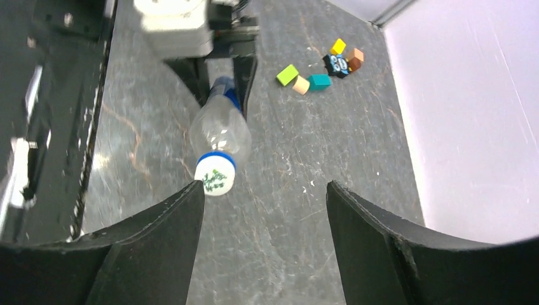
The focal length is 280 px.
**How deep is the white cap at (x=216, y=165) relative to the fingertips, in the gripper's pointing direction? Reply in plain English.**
In the pointing direction, the distance still to close between the jaws and the white cap at (x=216, y=165) is 3.9 cm.

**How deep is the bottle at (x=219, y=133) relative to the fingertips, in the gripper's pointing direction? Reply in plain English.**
In the pointing direction, the distance still to close between the jaws and the bottle at (x=219, y=133) is 7.9 cm.

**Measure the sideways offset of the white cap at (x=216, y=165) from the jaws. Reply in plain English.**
The left/right gap between the gripper fingers and the white cap at (x=216, y=165) measures 3.6 cm left.

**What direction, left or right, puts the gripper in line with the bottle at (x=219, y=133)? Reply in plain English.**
To grasp the bottle at (x=219, y=133), the jaws have to slide left.

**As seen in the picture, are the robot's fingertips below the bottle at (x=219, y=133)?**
Yes.

